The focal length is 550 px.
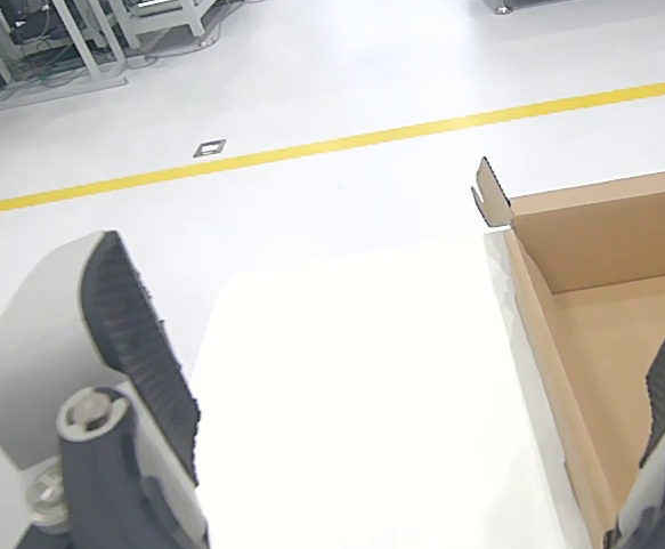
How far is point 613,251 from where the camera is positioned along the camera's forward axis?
377mm

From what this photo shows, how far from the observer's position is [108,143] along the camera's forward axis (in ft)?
8.664

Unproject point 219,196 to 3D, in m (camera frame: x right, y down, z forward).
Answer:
(-0.403, -0.280, 2.018)

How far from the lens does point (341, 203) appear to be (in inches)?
70.98

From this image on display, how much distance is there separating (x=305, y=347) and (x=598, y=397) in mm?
210

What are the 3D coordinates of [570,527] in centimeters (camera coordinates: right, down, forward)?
(12.7, 13.6, 27.8)

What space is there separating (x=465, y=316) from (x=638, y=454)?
0.506 feet

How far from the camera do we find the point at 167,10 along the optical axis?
3.452 meters

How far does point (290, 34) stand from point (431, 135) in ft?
5.351

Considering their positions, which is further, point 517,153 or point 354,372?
point 517,153

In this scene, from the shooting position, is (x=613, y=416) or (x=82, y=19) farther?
(x=82, y=19)

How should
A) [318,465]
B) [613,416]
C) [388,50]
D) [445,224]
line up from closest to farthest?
[613,416]
[318,465]
[445,224]
[388,50]

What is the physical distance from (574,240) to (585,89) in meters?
1.898

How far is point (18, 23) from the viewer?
3.701 meters

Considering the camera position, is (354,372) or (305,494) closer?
(305,494)

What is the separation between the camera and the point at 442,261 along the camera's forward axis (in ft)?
1.489

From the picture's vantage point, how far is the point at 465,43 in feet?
8.184

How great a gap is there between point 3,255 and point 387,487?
2158mm

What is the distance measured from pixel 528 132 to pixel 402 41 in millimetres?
1161

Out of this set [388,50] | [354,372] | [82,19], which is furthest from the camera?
[82,19]

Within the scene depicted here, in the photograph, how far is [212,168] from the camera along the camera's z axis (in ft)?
7.248

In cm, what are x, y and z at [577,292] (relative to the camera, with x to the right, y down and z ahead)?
(18.2, 1.4, 38.8)

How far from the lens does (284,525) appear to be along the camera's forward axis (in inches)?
12.62
